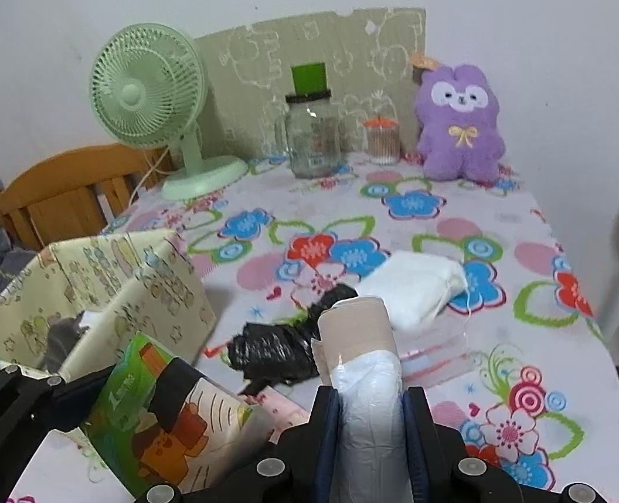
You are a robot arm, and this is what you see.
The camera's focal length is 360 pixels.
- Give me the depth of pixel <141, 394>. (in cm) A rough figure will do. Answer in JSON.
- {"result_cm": 12}
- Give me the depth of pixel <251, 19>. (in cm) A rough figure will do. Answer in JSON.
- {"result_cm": 59}
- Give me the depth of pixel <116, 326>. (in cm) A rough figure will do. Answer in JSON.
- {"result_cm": 20}
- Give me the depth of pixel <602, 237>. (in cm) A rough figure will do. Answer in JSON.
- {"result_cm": 61}
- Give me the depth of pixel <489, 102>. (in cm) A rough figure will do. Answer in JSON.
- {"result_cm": 49}
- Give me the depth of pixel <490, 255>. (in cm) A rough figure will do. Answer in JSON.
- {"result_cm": 34}
